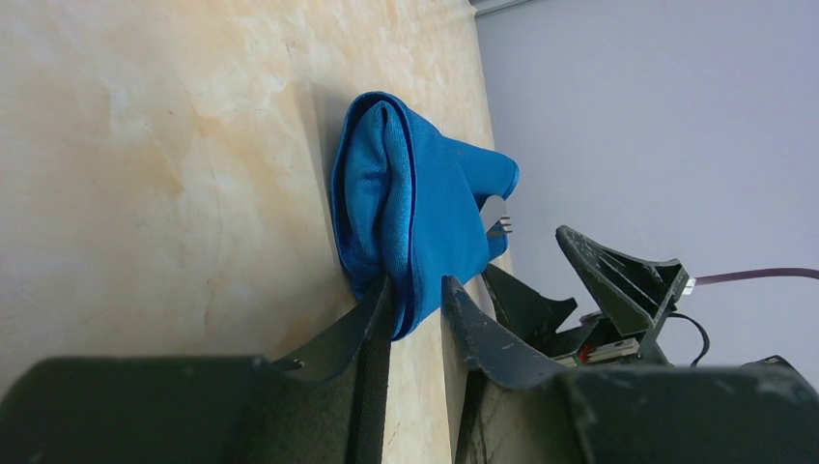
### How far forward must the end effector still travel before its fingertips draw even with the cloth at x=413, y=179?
2.3 cm

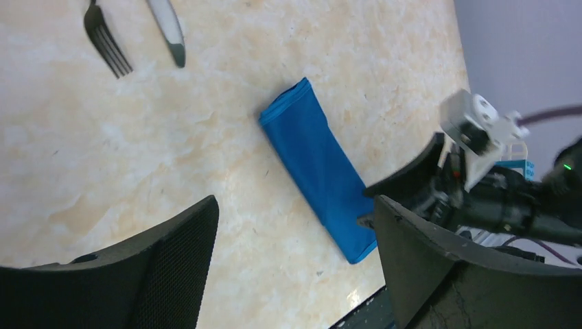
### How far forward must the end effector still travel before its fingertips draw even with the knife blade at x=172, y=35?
22.0 cm

